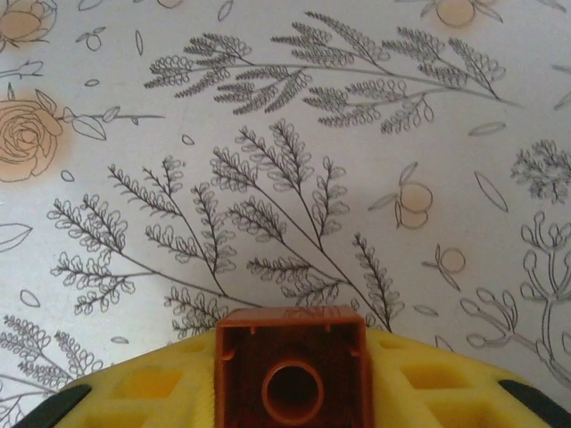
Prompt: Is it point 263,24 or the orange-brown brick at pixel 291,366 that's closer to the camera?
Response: the orange-brown brick at pixel 291,366

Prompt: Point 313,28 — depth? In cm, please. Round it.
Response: around 11 cm

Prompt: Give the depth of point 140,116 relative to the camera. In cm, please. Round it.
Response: around 11 cm

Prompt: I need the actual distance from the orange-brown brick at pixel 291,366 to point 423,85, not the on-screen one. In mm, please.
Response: around 87 mm

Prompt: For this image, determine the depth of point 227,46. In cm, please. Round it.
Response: around 11 cm

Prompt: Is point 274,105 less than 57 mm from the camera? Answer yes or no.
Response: no

